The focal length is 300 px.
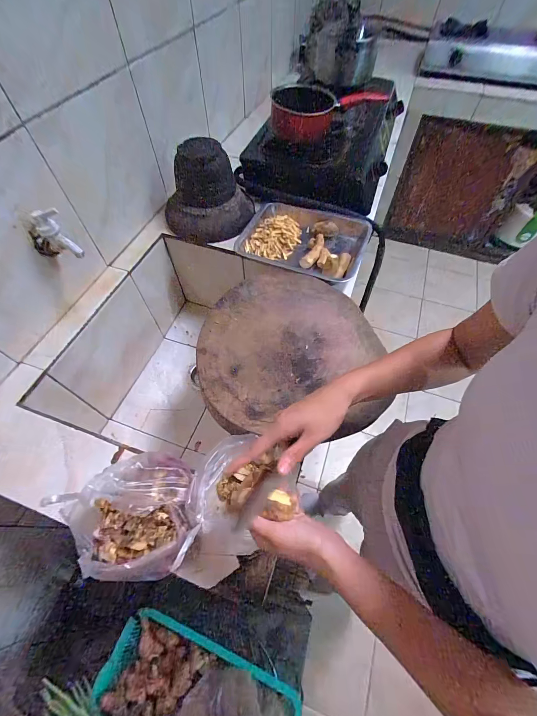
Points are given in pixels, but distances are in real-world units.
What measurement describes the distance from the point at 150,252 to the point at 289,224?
0.391m

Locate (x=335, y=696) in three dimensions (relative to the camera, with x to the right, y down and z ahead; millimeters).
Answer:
(212, 1079, 943)

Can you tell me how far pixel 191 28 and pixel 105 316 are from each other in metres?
0.793

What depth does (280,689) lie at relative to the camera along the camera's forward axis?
23.63 inches

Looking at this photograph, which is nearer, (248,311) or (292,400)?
(292,400)

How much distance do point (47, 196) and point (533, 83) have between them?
2193mm

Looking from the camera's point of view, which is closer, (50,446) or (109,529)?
(109,529)

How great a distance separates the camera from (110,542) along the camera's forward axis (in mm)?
402

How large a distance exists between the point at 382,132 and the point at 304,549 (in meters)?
1.370

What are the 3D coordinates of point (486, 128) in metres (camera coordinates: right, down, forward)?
(1.079, -1.135, 1.463)

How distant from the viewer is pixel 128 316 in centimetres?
87.0

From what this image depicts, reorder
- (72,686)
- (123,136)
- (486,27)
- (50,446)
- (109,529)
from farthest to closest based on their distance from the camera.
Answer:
(486,27), (123,136), (72,686), (50,446), (109,529)

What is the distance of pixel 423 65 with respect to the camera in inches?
59.09

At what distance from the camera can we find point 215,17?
2.353 ft

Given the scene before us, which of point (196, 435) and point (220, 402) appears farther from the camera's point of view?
point (196, 435)

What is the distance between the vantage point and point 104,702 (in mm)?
580

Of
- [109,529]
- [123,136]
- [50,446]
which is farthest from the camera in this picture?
[123,136]

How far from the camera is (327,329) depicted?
59.0cm

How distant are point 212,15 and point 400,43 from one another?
41.70 inches

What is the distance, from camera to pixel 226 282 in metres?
0.934

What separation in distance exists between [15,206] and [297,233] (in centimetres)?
59.7

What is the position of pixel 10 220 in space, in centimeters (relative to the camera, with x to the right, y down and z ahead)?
(-44.7, -23.7, 51.1)

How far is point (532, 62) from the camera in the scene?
4.563 ft
